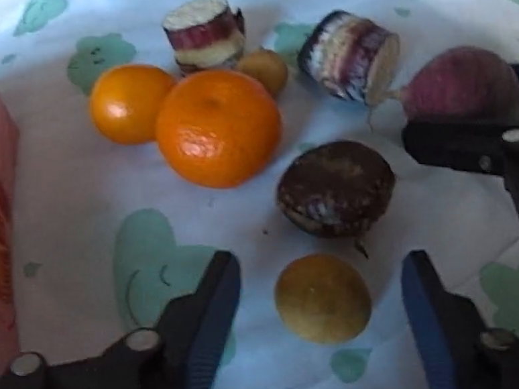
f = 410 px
Question: How wide is the small yellowish citrus, so I know how far to open the claw?
Answer: 1.0 inches

